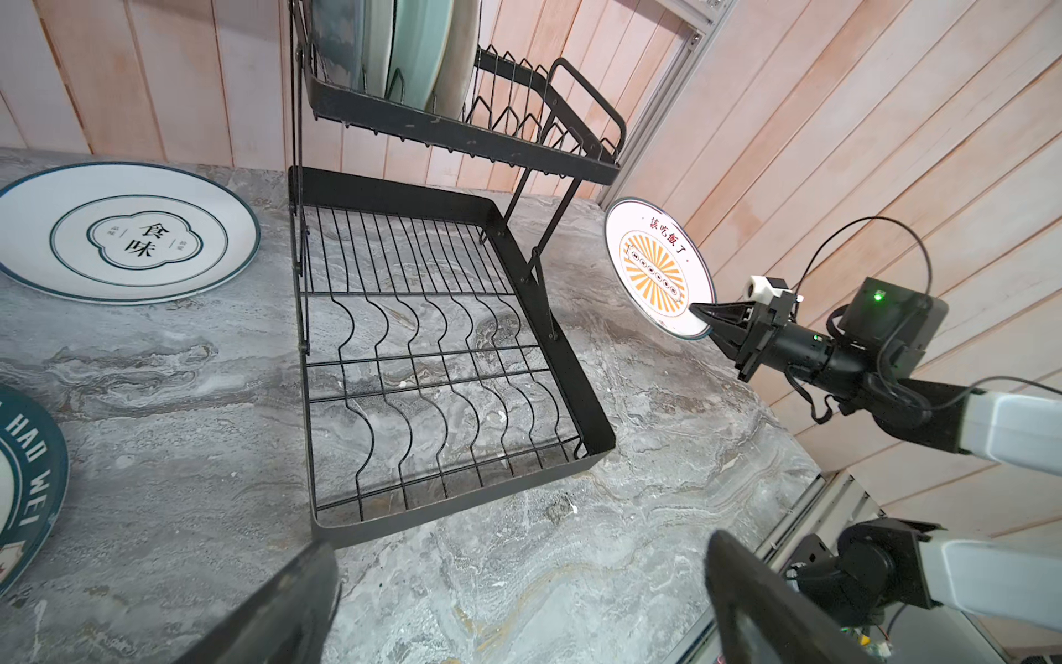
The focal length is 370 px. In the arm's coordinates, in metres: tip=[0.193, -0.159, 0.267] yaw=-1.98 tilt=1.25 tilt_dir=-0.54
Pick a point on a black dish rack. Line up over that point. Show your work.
Black dish rack: pixel (425, 357)
Where the gripper would land: below the image
Gap right in the image ≈ -0.017 m
Gap up in the image ≈ 0.267 m
Image right, in the arm's axes = (cos(yaw), sin(yaw)) = (cos(-1.98), sin(-1.98)) = (-0.398, -0.917)
Image up, in the arm's axes = (-sin(yaw), cos(yaw)) = (0.917, -0.398)
Move = gap right × image right + gap up × image up = -0.017 × (-0.398, -0.917) + 0.267 × (0.917, -0.398) = (0.252, -0.091) m
New position = tip + move = (0.193, -0.159) + (0.252, -0.091) = (0.445, -0.250) m
Length of the move = √(0.252² + (-0.091)²) = 0.268 m
Lined up already (within 0.02 m)? 0.268 ≥ 0.02, so no
